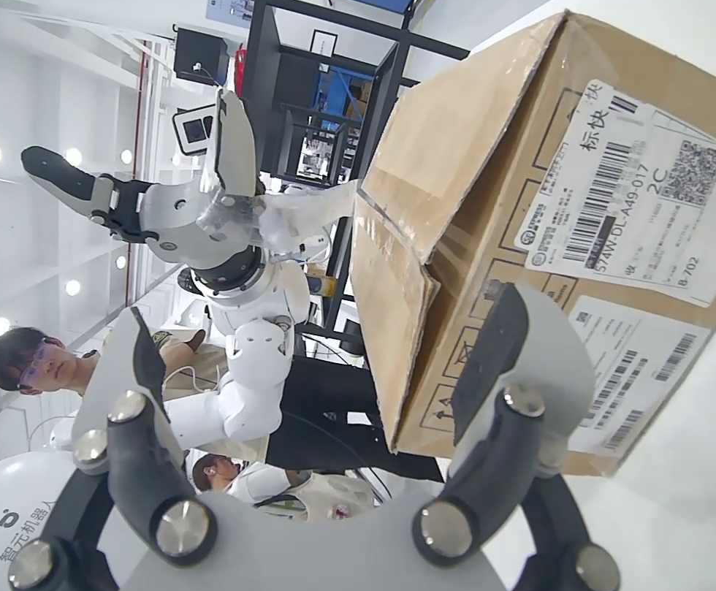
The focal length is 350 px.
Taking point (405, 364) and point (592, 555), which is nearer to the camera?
point (592, 555)

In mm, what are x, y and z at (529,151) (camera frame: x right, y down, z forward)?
(76, -63, 157)

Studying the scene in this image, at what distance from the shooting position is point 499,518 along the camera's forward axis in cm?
6.6

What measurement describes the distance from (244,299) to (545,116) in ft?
0.911

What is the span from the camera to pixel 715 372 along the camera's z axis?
20.7 cm

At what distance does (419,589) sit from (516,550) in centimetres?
35.4

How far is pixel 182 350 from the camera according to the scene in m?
1.083

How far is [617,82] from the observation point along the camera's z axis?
148mm

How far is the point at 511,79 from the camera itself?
15.7 cm

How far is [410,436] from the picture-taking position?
225 mm

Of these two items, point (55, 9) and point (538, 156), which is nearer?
point (538, 156)

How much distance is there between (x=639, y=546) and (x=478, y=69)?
30.7cm

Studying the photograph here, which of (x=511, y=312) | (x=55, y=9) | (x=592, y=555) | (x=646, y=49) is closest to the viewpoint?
(x=592, y=555)

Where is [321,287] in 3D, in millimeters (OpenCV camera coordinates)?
(-119, -9, 1080)

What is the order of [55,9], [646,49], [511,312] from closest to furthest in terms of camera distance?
[511,312], [646,49], [55,9]

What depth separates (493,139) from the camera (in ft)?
0.515

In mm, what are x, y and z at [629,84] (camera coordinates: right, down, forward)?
(119, -91, 149)

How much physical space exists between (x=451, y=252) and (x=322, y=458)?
933 millimetres

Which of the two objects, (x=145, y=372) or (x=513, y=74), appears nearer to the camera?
(x=145, y=372)

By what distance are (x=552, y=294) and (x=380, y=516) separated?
0.534 ft

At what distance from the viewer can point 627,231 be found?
178 mm

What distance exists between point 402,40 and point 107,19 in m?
3.976

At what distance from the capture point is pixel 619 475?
25.2 cm
